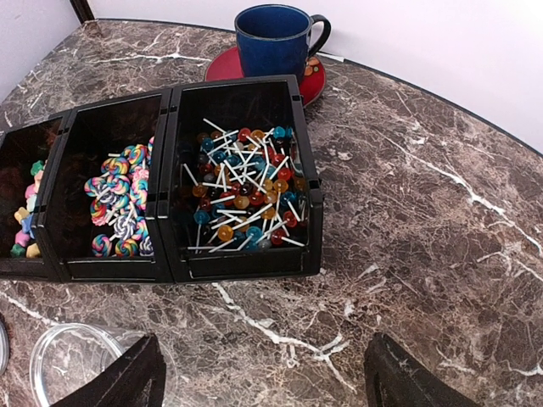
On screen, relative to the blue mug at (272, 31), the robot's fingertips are lower.
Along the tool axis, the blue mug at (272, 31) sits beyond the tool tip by 32.6 centimetres.
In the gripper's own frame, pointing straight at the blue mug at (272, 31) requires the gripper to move up.
